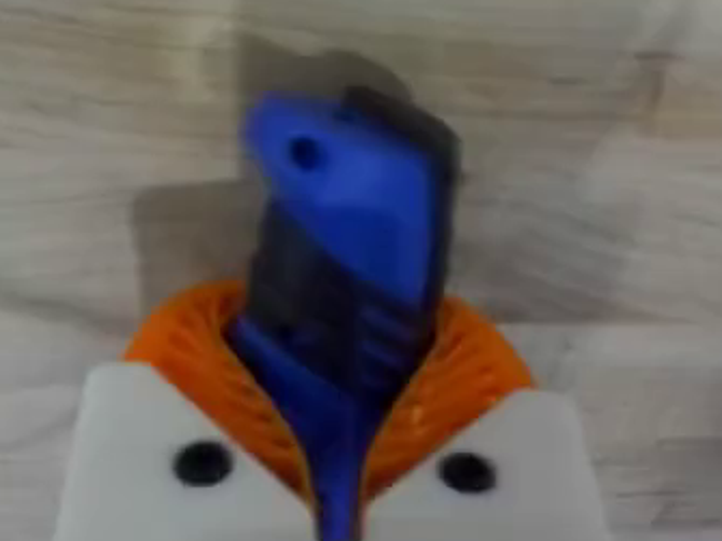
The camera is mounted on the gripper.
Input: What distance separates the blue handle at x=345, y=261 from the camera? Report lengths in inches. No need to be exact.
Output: Estimated at 6in.
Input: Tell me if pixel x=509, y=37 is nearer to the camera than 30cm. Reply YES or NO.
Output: YES
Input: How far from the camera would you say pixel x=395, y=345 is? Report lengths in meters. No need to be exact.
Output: That's 0.16m.
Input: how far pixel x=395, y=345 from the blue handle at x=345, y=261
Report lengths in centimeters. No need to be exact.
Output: They're about 2cm apart.
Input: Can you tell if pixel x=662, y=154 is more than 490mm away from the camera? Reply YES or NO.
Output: NO
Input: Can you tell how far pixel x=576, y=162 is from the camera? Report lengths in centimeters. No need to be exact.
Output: About 20cm from the camera.
